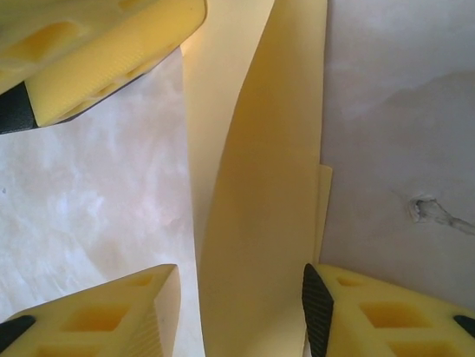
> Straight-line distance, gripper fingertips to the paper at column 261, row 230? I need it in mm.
about 15 mm
